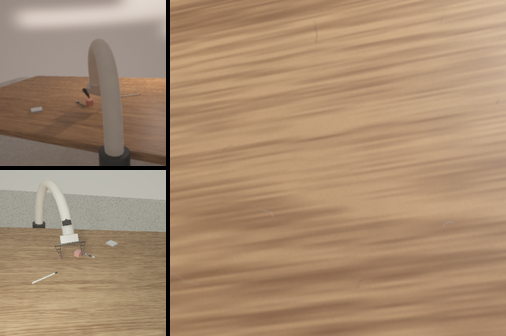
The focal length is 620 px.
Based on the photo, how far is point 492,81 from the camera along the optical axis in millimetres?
232

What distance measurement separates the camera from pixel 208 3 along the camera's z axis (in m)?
0.287

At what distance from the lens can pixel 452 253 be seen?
19.5 cm

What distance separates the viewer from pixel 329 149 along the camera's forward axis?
22.7 cm

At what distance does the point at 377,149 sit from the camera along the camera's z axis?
22.3 centimetres
